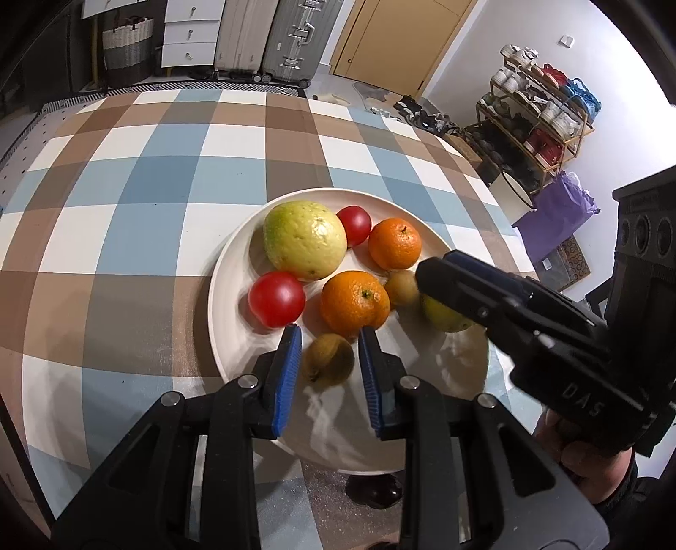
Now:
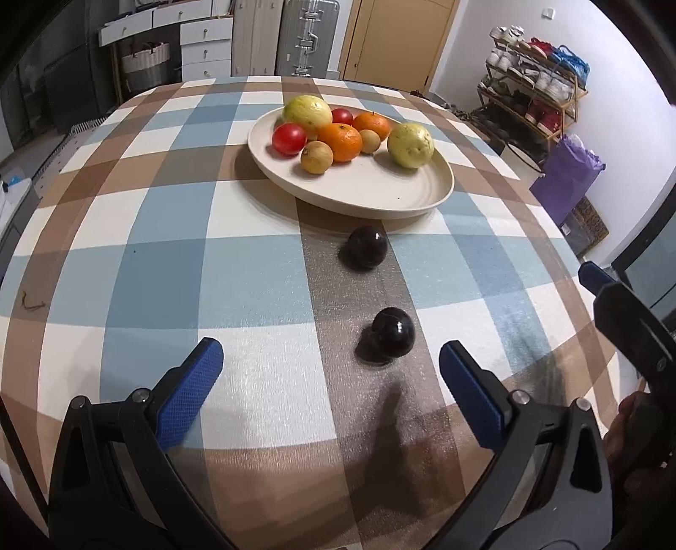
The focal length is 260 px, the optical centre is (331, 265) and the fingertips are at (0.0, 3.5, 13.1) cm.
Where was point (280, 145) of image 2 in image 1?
[261, 317]
